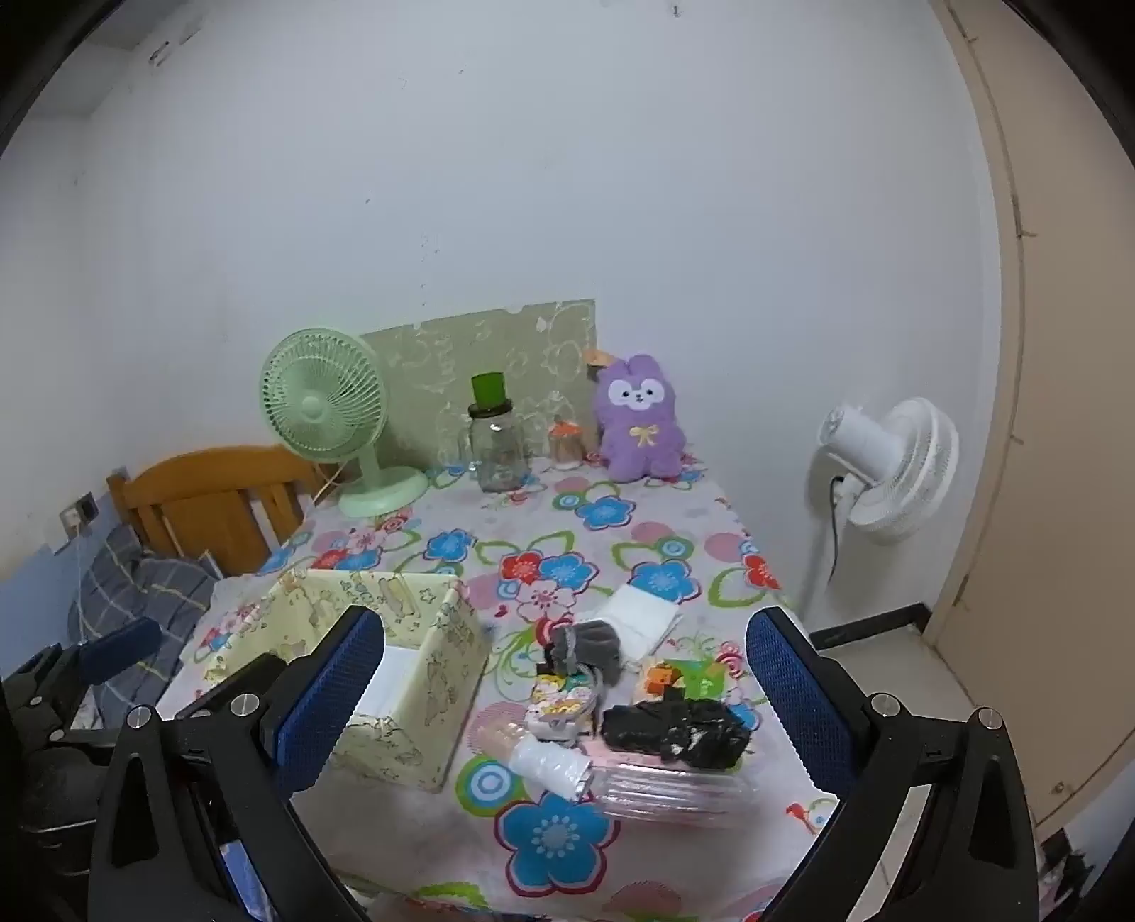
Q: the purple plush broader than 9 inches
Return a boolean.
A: false
